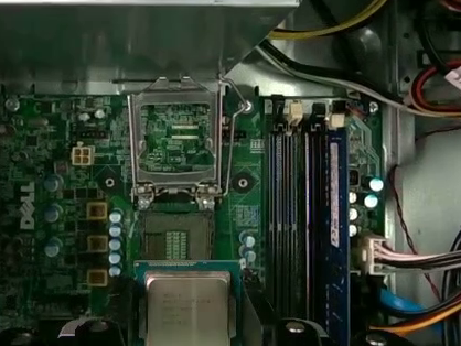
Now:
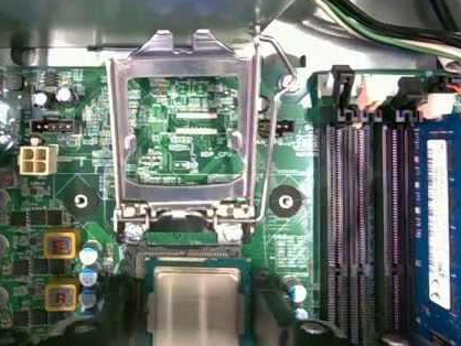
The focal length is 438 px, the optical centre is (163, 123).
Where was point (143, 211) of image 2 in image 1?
[150, 188]
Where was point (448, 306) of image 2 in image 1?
[338, 245]
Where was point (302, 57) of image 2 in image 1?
[256, 87]
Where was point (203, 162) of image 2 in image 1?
[189, 157]
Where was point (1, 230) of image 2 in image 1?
[58, 202]
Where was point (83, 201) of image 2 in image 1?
[111, 182]
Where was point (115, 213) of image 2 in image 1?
[132, 190]
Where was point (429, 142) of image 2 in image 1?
[331, 144]
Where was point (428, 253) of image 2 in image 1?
[330, 215]
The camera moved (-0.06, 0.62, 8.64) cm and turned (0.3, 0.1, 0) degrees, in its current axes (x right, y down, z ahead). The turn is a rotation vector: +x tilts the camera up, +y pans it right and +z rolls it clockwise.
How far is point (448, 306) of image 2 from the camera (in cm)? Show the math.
In image 1: (338, 245)
Lens distortion: small
With the camera's turn undone = (338, 245) rotated by (-0.3, -0.1, 0) degrees = (337, 247)
Shift in x = 337 - 448 = -111 px
Pixels from centre = 337 - 163 = 174 px
Depth = (focal length * move right - pixels from centre * move ahead) / shift = (438 * (-0.06) - 174 * 8.64) / (-111) = (-26.28 - 1503.36) / (-111) = -1529.64 / (-111) = 13.8 cm
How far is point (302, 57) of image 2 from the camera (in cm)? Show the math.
In image 1: (256, 87)
Lens distortion: small
With the camera's turn undone = (256, 87) rotated by (-0.3, -0.1, 0) degrees = (255, 89)
Shift in x = 255 - 302 = -47 px
Pixels from centre = 255 - 163 = 92 px
Depth = (focal length * move right - pixels from centre * move ahead) / shift = (438 * (-0.06) - 92 * 8.64) / (-47) = (-26.28 - 794.88) / (-47) = -821.16 / (-47) = 17.5 cm
